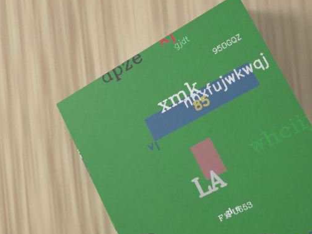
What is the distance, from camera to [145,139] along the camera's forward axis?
0.19 metres

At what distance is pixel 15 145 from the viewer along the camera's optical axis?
0.24 m

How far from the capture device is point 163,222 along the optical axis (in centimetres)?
18.7

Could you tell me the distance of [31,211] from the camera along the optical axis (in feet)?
0.78

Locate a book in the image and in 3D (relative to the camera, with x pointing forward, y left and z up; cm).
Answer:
[216,157], at (17.8, -3.5, -2.3)

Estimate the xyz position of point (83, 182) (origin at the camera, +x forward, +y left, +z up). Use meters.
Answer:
(0.225, 0.051, -0.046)

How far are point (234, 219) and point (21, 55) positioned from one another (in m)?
0.19

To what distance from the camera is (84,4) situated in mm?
227

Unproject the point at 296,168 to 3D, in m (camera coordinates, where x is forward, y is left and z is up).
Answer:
(0.165, -0.077, -0.028)

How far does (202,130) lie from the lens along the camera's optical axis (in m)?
0.18

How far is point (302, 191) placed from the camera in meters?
0.16

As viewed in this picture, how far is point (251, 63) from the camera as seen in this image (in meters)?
0.17
